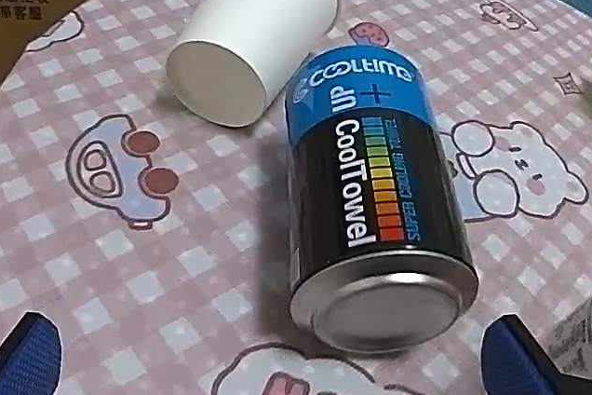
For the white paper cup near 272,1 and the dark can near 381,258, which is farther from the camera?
The white paper cup
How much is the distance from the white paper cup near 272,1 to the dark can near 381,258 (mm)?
149 mm
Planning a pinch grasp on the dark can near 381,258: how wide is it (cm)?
5.7 cm
